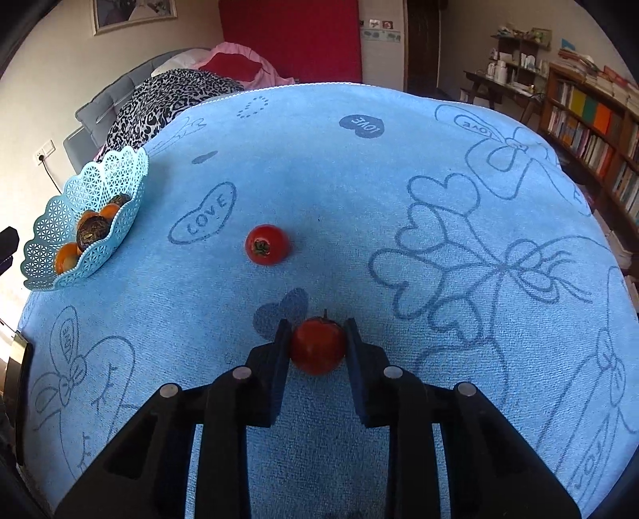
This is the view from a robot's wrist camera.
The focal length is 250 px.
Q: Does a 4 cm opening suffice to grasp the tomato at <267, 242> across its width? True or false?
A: True
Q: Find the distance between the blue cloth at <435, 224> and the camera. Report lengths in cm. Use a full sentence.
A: The distance from the camera to the blue cloth at <435, 224> is 17.6 cm.
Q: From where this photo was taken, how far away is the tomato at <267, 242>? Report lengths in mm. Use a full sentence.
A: Measured from the camera, the tomato at <267, 242> is 153 mm away.
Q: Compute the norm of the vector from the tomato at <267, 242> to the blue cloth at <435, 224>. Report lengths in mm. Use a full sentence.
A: The actual distance between the tomato at <267, 242> and the blue cloth at <435, 224> is close to 128 mm.
